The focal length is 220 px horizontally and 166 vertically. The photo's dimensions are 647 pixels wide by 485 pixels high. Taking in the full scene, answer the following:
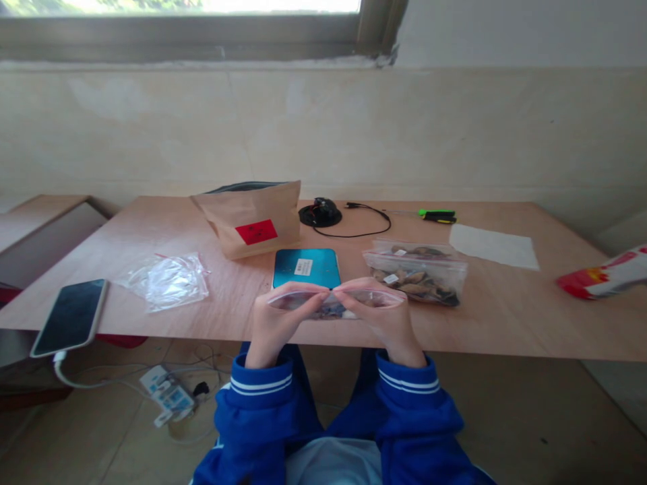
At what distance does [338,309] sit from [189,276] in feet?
1.077

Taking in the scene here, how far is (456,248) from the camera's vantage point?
0.534 meters

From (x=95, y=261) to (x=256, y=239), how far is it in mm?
383

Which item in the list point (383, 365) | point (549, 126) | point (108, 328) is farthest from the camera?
point (549, 126)

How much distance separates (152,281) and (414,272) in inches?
20.09

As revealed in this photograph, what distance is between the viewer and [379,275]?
41.6 centimetres

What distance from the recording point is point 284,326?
238mm

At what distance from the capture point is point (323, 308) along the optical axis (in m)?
0.290

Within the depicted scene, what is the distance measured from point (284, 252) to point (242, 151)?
1.192ft

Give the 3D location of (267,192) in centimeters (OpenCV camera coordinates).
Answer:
(-8.9, -10.4, 33.2)

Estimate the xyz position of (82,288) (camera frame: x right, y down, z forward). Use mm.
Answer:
(-470, 118, 374)

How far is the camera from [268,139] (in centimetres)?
51.2

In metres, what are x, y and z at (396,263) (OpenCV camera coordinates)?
(0.138, 0.053, 0.426)

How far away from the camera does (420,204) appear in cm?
67.0

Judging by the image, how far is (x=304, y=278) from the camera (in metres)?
0.409

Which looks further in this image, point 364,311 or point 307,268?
point 307,268

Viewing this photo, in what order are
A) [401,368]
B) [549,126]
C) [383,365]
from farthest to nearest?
[549,126], [383,365], [401,368]

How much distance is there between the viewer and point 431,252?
0.450 meters

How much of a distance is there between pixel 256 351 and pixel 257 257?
28.7 cm

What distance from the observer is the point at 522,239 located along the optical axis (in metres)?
0.576

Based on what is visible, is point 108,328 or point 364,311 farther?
point 108,328

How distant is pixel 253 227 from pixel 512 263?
56.2 cm

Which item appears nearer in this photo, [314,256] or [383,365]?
[383,365]
